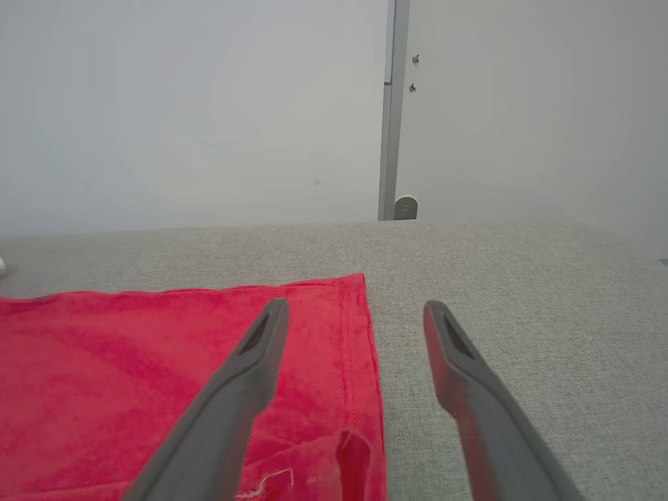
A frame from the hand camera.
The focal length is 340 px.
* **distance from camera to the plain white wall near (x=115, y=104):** 0.486 meters
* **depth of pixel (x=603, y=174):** 0.623 meters
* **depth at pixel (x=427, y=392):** 0.185 meters
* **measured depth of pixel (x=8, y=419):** 0.177 meters
